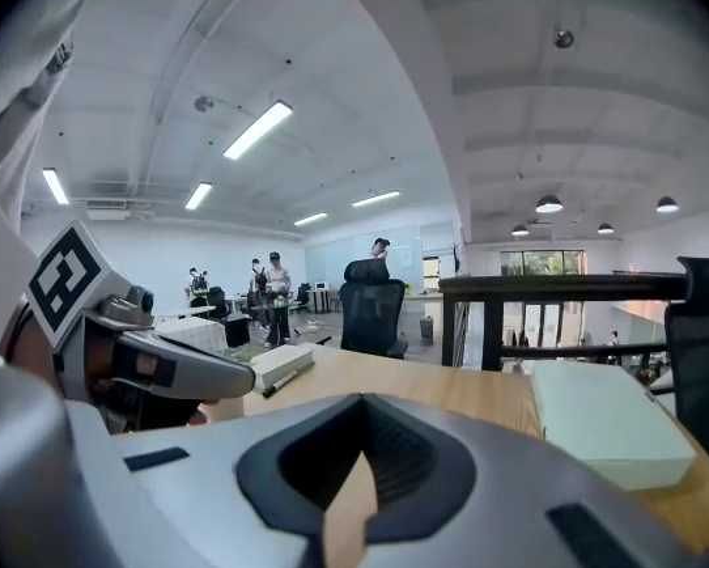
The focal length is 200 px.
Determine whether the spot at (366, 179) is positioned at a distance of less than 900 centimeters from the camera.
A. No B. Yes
B

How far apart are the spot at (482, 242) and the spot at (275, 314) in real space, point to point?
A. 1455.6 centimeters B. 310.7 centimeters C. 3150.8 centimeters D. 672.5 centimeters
D

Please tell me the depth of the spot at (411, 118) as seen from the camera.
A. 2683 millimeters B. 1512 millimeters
A

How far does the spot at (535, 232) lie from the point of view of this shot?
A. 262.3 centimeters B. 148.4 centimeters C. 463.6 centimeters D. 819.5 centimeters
C

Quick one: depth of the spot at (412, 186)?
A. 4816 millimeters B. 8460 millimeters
A

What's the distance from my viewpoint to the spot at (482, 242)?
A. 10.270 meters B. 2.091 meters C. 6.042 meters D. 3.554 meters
C

